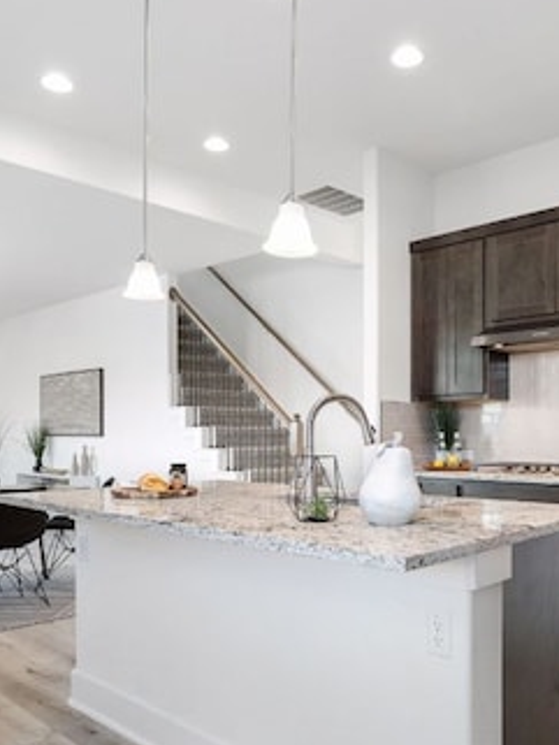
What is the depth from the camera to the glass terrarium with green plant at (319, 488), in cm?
217.6
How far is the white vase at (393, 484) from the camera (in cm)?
197.0
